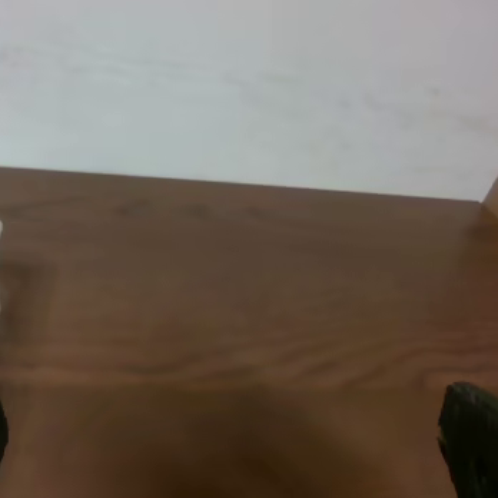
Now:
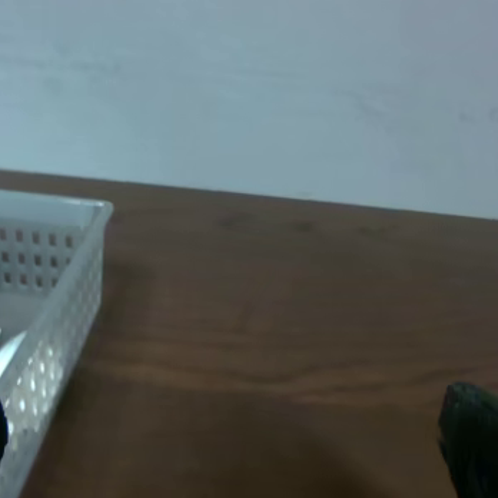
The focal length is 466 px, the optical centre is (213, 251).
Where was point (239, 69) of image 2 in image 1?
[129, 58]
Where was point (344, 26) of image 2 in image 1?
[228, 18]
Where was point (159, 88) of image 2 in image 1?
[49, 76]
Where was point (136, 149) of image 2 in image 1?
[31, 136]
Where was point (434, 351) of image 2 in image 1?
[302, 329]
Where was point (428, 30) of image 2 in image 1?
[306, 24]
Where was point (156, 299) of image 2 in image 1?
[55, 299]
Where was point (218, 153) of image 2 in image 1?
[115, 139]
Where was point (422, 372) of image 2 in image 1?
[290, 350]
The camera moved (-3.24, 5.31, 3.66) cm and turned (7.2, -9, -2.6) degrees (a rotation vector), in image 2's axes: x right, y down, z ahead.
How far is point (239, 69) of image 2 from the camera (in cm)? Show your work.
Match in image 1: (129, 58)
Lens distortion: small
Without the rotation = (129, 58) rotated by (-7.2, 9, 2.6) degrees = (212, 124)
Disparity in y = 124 − 69 = 55 px
Pixels from centre = 124 − 251 = -127 px
Depth = (focal length × move down − pixels from centre × move ahead) / disparity = (466 × 5.31 − (-127) × 3.66) / 55 = (2474.46 − (-464.82)) / 55 = 2939.28 / 55 = 53.4 cm
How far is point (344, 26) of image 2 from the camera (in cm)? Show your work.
Match in image 1: (228, 18)
Lens distortion: small
Without the rotation = (228, 18) rotated by (-7.2, 9, 2.6) degrees = (309, 86)
Disparity in y = 86 − 26 = 60 px
Pixels from centre = 86 − 251 = -165 px
Depth = (focal length × move down − pixels from centre × move ahead) / disparity = (466 × 5.31 − (-165) × 3.66) / 60 = (2474.46 − (-603.9)) / 60 = 3078.36 / 60 = 51.3 cm
